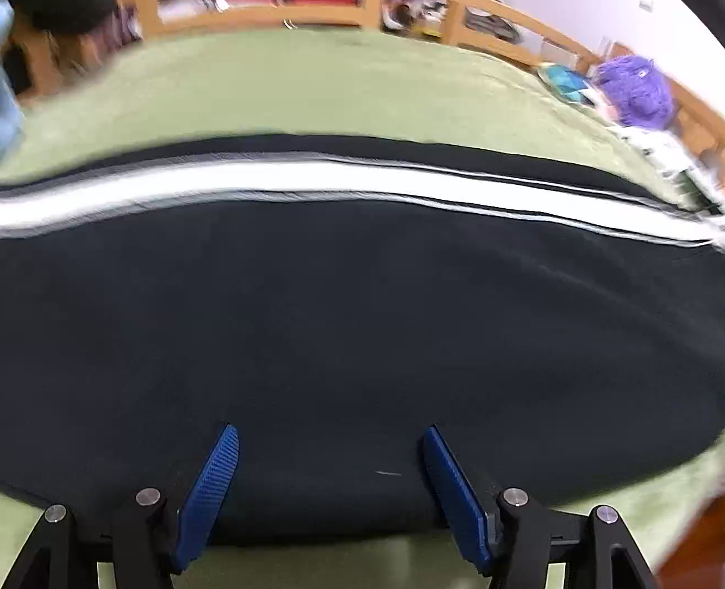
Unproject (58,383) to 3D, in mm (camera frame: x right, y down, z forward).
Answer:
(-121, 31, 93)

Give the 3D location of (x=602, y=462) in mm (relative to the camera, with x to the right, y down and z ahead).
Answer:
(106, 66, 107)

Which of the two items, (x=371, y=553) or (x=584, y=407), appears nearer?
(x=371, y=553)

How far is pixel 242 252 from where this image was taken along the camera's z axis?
0.145m

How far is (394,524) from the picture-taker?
0.086 metres

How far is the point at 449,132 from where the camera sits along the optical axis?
311 mm

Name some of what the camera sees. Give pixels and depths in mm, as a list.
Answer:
- green blanket [278,84]: 355 mm

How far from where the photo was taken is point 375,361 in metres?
0.122

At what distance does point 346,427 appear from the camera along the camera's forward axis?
10.4cm

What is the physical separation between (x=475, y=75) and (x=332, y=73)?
0.406 metres

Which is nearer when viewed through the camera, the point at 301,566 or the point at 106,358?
the point at 301,566

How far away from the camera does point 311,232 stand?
6.13 inches

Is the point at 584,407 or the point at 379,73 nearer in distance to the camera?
the point at 584,407

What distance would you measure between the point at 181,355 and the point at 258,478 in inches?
2.13

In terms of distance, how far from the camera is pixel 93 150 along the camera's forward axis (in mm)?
225

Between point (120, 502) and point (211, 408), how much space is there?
47 millimetres

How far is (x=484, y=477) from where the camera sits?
7.9cm
